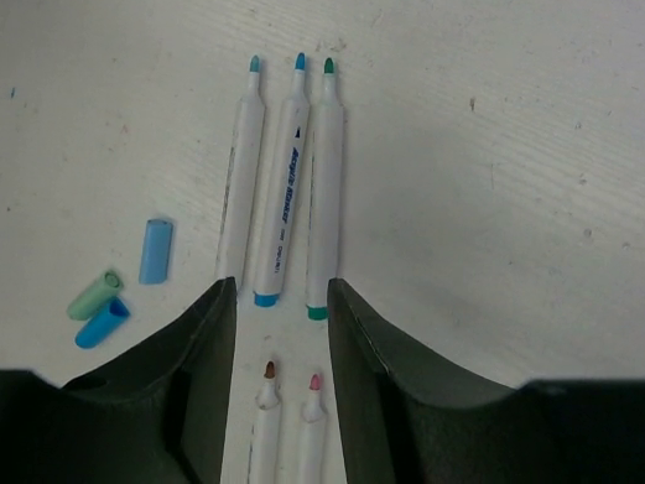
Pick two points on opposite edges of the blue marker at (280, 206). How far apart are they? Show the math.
Physical size ≈ 11.1 cm
Opposite edges: (264, 306), (304, 58)
Size in the image = √((304 - 264)² + (306 - 58)²) = 251 px
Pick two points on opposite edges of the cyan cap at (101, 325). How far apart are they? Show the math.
Physical size ≈ 3.3 cm
Opposite edges: (80, 347), (123, 304)
Size in the image = √((123 - 80)² + (347 - 304)²) = 61 px
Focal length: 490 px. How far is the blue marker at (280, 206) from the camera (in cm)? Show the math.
Depth = focal length · physical size / size in the image = 490 · 11.1 / 251 = 21.7 cm
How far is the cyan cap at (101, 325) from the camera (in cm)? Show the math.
Depth = focal length · physical size / size in the image = 490 · 3.3 / 61 = 26.5 cm
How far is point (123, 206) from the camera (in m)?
0.25
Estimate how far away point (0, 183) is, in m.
0.27
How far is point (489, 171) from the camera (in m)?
0.19
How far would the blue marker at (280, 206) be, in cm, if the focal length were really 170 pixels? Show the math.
Depth = focal length · physical size / size in the image = 170 · 11.1 / 251 = 7.5 cm
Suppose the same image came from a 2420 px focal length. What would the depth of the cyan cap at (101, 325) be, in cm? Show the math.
Depth = focal length · physical size / size in the image = 2420 · 3.3 / 61 = 130.9 cm
